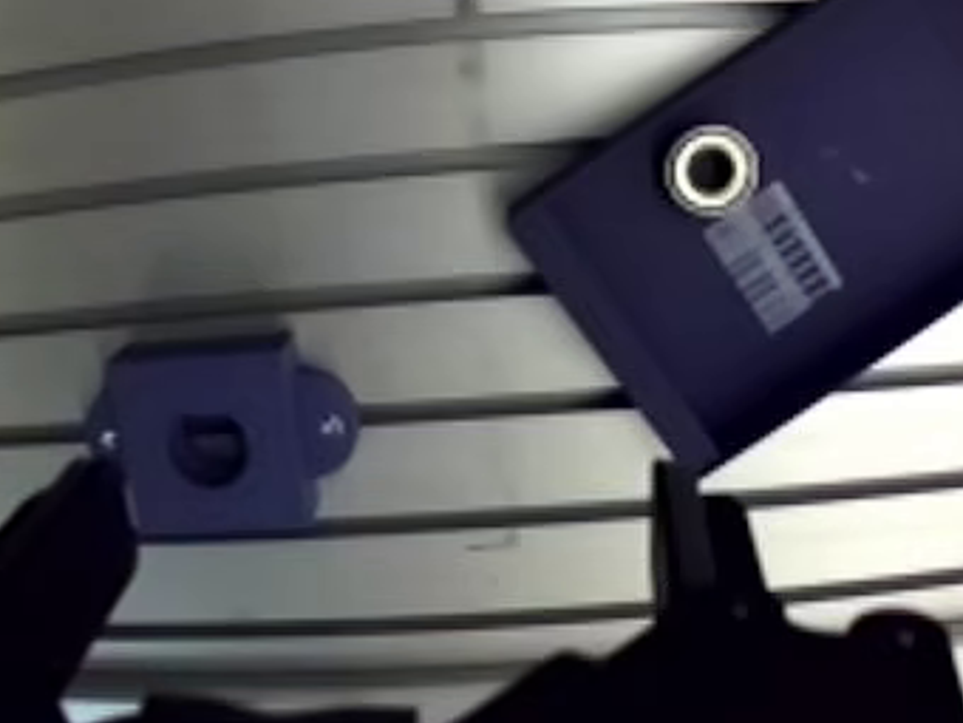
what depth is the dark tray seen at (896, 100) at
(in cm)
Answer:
40.1 cm
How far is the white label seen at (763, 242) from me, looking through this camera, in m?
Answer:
0.415 m
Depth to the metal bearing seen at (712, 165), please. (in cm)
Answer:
40.3 cm
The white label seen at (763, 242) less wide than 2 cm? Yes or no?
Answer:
no
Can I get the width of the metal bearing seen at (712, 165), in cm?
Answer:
3.5 cm
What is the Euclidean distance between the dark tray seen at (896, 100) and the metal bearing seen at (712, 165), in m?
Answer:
0.078 m
